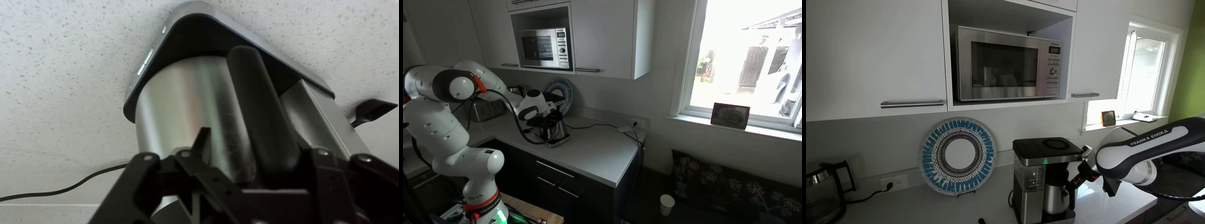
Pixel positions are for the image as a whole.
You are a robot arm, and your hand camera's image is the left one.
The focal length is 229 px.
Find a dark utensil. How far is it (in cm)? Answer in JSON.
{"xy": [371, 110], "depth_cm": 38.8}
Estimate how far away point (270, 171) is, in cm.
12.9
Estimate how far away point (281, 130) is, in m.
0.140
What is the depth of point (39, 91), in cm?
28.7
